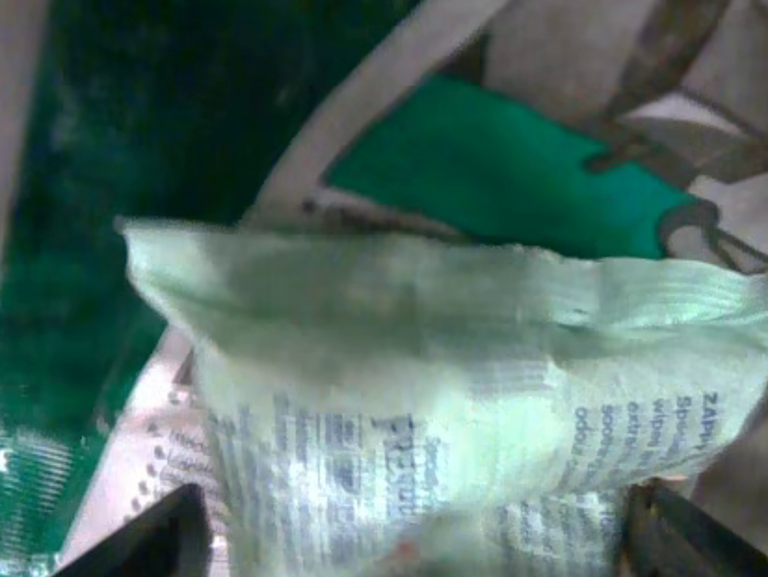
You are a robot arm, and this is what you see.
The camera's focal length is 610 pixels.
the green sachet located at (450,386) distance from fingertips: 2.6 centimetres
